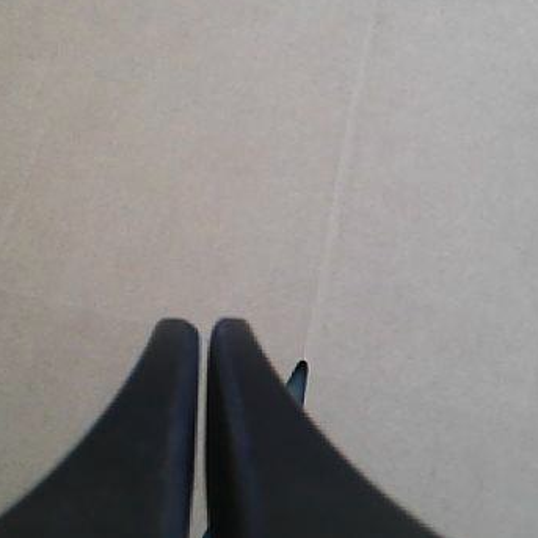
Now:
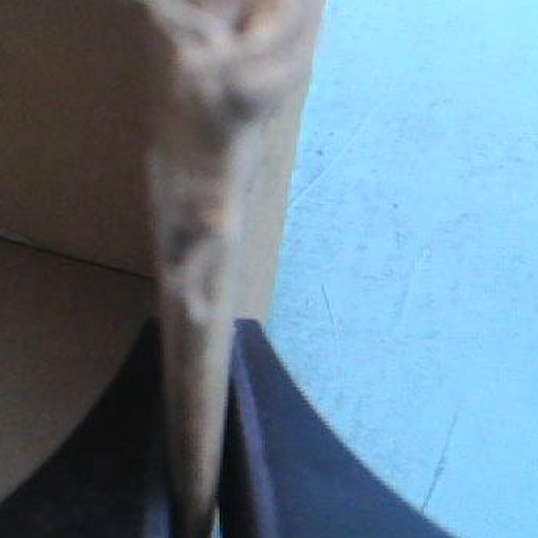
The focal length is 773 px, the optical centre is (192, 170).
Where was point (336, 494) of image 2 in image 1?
on the gripper
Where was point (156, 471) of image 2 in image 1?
on the gripper
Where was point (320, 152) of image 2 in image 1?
out of view
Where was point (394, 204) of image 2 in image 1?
out of view
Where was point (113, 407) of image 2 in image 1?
on the gripper
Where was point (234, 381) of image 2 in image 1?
on the gripper
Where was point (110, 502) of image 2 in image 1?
on the gripper
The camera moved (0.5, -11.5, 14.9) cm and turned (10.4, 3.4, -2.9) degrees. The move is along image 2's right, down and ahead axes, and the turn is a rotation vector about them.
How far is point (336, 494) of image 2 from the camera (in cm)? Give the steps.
Match in image 1: it moves with the camera, so can't triangulate
Depth by eye ≈ 7.4 cm
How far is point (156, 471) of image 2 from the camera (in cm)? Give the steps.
Match in image 1: it moves with the camera, so can't triangulate
Depth by eye ≈ 7.8 cm
